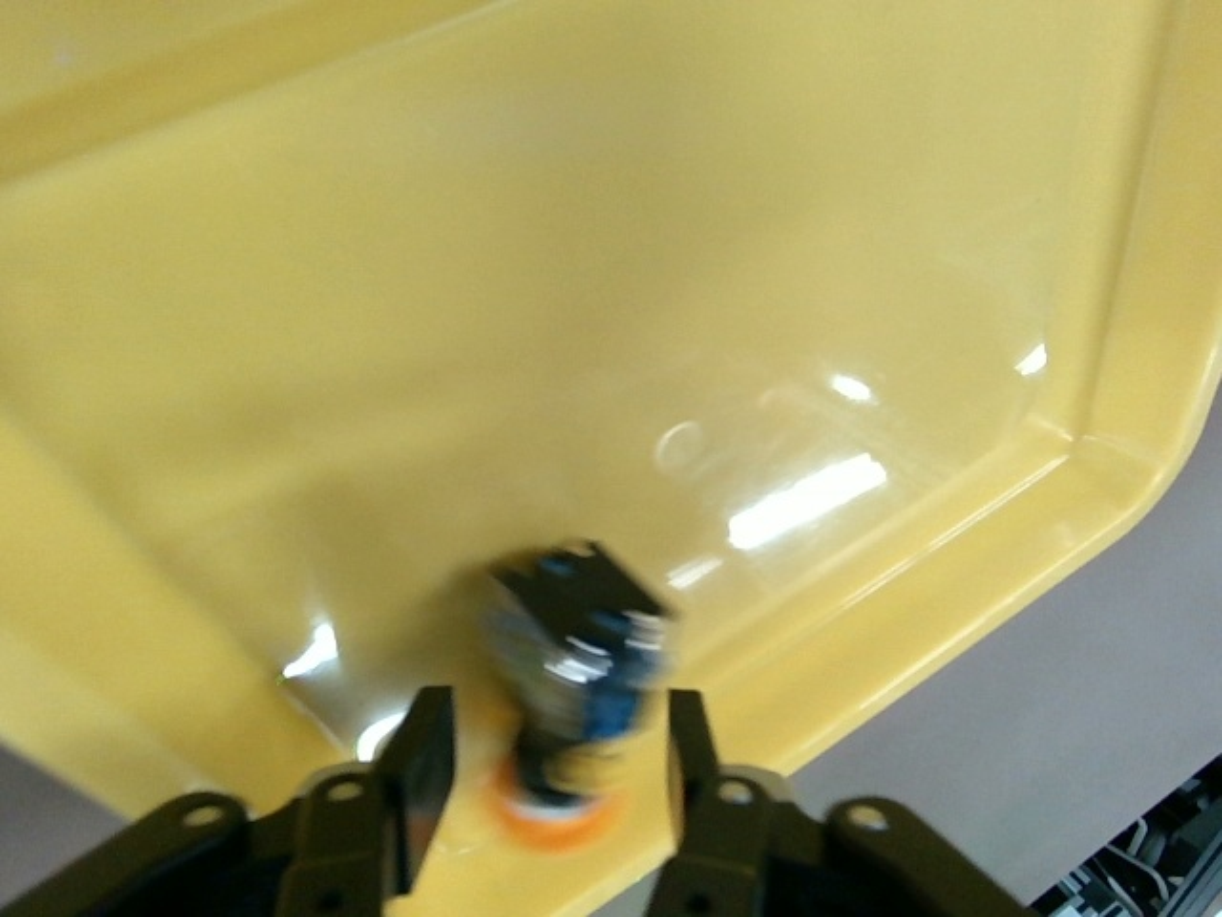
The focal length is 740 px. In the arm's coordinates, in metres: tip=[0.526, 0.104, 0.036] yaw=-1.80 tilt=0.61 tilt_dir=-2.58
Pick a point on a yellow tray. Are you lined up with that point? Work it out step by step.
Yellow tray: pixel (808, 304)
Spot straight below the gripper: (564, 726)
Error right in the image ≈ 0.090 m
Error up in the image ≈ 0.071 m
Image right, in the arm's axes = (cos(yaw), sin(yaw)) = (cos(-1.80), sin(-1.80)) = (-0.227, -0.974)
Image up, in the arm's axes = (-sin(yaw), cos(yaw)) = (0.974, -0.227)
Move = error right × image right + error up × image up = 0.090 × (-0.227, -0.974) + 0.071 × (0.974, -0.227) = (0.049, -0.104) m
Goal = tip + move = (0.526, 0.104) + (0.049, -0.104) = (0.575, 0.000) m
Length of the move = √(0.049² + (-0.104)²) = 0.115 m
Lined up (within 0.02 m)? 0.115 ≥ 0.02, so no
